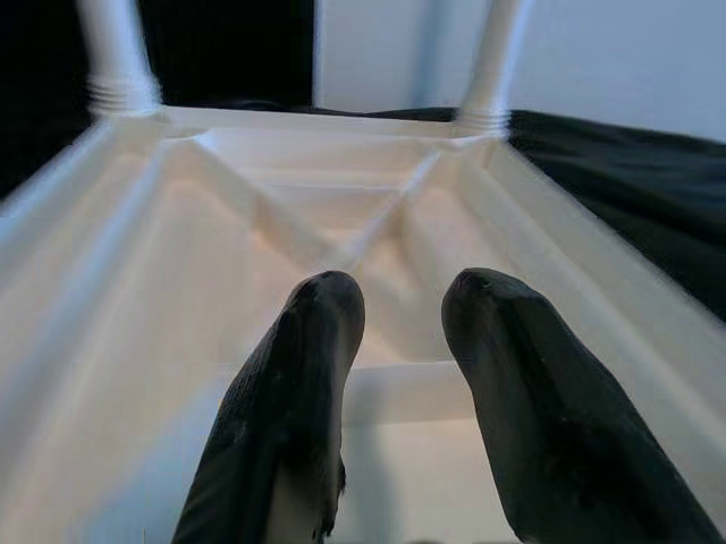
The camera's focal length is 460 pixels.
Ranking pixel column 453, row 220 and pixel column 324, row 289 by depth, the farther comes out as pixel column 453, row 220.
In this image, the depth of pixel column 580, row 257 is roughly 10 inches.
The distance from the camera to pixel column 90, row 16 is 11 inches.
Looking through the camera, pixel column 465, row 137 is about 15 inches away.
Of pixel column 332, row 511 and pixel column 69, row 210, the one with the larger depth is pixel column 69, row 210.
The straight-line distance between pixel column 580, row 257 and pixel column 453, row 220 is 3 inches.
